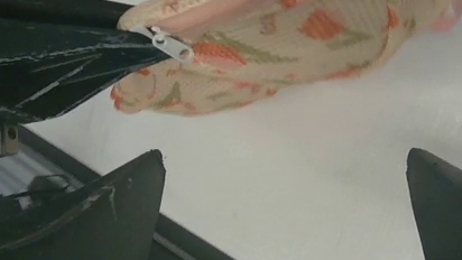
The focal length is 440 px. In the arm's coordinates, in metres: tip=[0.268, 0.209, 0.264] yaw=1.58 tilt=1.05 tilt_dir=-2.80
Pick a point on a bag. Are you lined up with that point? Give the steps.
Bag: at (321, 11)
Going straight down, the gripper lands at: (440, 151)
Offset right in the image ≈ -0.005 m
Offset up in the image ≈ 0.064 m
Image right, in the arm's axes = (cos(yaw), sin(yaw)) = (cos(1.58), sin(1.58)) = (-0.009, 1.000)
Image up, in the arm's axes = (-sin(yaw), cos(yaw)) = (-1.000, -0.009)
Move = offset right × image right + offset up × image up = -0.005 × (-0.009, 1.000) + 0.064 × (-1.000, -0.009) = (-0.064, -0.006) m
New position = tip + move = (0.268, 0.209) + (-0.064, -0.006) = (0.204, 0.203) m
Distance to move = √((-0.064)² + (-0.006)²) = 0.064 m
Lined up (within 0.02 m)? 0.064 ≥ 0.02, so no
